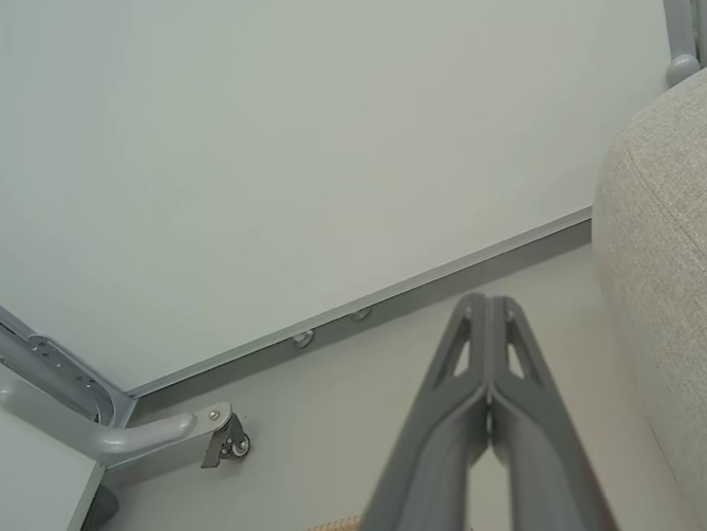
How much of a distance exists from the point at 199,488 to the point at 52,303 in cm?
33.2

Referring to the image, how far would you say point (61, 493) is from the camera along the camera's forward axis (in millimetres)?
758

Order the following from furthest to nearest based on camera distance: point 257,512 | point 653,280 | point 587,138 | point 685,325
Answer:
point 257,512
point 587,138
point 653,280
point 685,325

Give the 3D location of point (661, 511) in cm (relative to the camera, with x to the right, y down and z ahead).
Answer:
(28.4, 23.3, 43.3)

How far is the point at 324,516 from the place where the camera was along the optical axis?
0.644m

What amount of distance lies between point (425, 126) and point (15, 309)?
63.4 cm

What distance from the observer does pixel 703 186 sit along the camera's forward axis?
0.821ft

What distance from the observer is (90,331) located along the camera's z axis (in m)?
0.853

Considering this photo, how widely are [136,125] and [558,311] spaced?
0.564 meters

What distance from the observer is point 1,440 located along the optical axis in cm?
72.2

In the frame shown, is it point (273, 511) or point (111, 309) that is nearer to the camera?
point (273, 511)

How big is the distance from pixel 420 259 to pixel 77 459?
54.5 centimetres

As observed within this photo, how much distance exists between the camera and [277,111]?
2.063 ft

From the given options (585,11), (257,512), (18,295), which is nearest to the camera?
(585,11)

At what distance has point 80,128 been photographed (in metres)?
0.657

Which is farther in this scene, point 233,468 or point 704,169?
point 233,468

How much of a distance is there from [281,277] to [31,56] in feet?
1.216

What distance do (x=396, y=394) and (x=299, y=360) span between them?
223 mm

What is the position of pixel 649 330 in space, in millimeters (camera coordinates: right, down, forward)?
(172, 39, 276)

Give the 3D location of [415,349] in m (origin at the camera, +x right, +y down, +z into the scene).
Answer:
(0.093, 0.125, 0.763)

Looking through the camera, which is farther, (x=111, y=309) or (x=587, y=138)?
(x=111, y=309)

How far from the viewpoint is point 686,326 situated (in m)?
0.235

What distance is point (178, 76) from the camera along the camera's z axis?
2.011ft
